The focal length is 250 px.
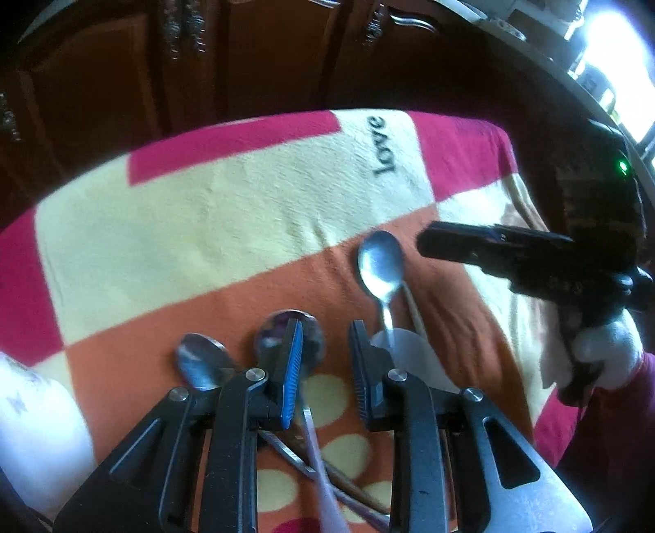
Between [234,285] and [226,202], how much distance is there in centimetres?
5.5

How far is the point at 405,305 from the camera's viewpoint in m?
0.18

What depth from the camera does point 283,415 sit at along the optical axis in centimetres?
6.6

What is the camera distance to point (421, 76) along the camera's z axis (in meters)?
0.57

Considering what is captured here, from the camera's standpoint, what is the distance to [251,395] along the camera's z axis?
70 mm

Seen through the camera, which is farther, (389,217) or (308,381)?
(389,217)

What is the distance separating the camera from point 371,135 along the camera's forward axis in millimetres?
190

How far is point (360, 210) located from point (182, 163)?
0.14 m

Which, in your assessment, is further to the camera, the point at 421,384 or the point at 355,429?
the point at 355,429

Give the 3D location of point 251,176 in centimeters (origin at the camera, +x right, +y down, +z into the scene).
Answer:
(-4.9, -6.2, 15.9)

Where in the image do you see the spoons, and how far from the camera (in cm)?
[379,263], 18.4 cm

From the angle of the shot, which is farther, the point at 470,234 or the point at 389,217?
the point at 389,217

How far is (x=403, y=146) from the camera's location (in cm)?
20.4

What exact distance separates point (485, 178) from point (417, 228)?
0.16m

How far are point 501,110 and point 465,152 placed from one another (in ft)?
1.83

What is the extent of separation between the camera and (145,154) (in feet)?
0.41

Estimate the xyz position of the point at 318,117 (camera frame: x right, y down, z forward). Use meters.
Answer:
(-0.004, -0.118, 0.173)

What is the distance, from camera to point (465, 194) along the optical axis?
241 mm
